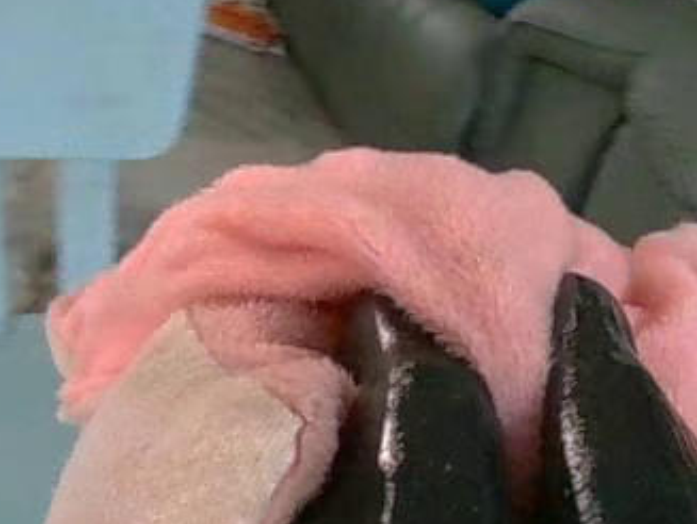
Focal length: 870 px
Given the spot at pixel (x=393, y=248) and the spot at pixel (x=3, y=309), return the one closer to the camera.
The spot at pixel (x=393, y=248).
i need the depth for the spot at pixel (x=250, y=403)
0.077 metres.
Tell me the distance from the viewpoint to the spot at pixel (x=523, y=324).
0.080 metres.
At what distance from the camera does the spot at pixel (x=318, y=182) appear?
0.107 metres.
